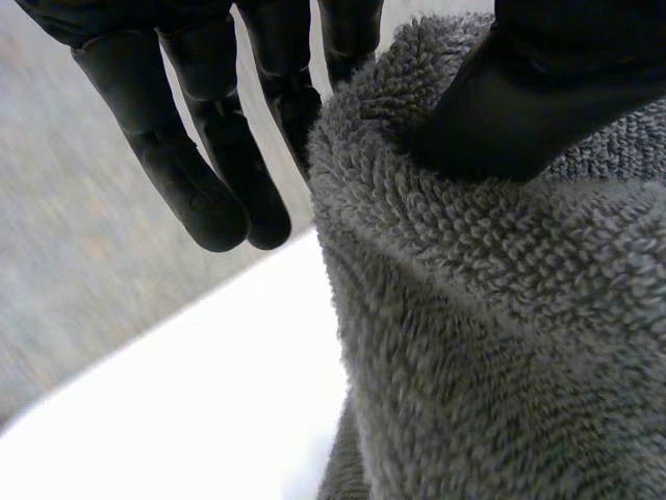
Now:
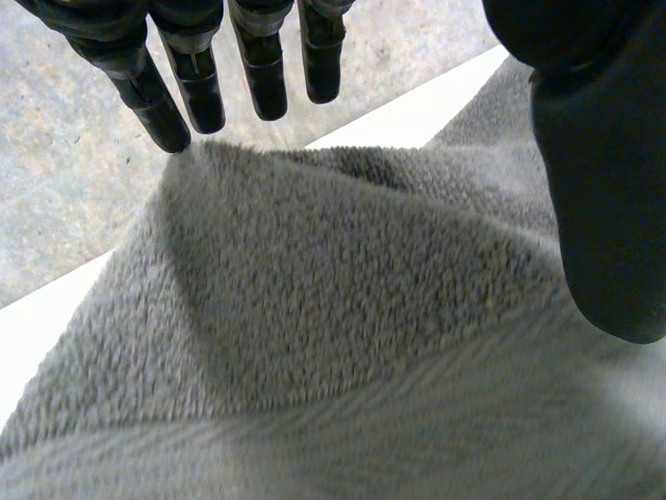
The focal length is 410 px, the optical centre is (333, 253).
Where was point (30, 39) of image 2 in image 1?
[98, 141]
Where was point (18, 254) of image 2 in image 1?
[74, 332]
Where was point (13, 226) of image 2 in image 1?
[74, 308]
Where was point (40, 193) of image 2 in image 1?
[101, 276]
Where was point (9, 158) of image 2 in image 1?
[74, 247]
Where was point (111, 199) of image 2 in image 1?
[162, 275]
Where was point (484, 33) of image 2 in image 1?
hidden
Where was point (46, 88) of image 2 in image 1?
[109, 181]
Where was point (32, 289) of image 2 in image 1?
[91, 365]
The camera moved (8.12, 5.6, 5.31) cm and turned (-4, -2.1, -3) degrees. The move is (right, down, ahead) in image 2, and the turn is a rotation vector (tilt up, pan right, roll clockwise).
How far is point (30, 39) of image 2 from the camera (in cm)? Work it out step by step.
Match in image 1: (98, 141)
Lens distortion: small
With the camera's turn undone = (98, 141) rotated by (4, 2.1, 3) degrees = (119, 100)
Disparity in x = 119 - 30 = 89 px
Pixels from centre = 119 - 333 = -214 px
Depth = (focal length * move right - pixels from centre * move ahead) / disparity = (410 * 8.12 - (-214) * 5.31) / 89 = (3329.2 - (-1136.34)) / 89 = 4465.54 / 89 = 50.2 cm
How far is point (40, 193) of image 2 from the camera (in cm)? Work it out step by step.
Match in image 1: (101, 276)
Lens distortion: small
With the camera's turn undone = (101, 276) rotated by (4, 2.1, 3) degrees = (120, 236)
Disparity in x = 120 - 40 = 80 px
Pixels from centre = 120 - 333 = -213 px
Depth = (focal length * move right - pixels from centre * move ahead) / disparity = (410 * 8.12 - (-213) * 5.31) / 80 = (3329.2 - (-1131.03)) / 80 = 4460.23 / 80 = 55.8 cm
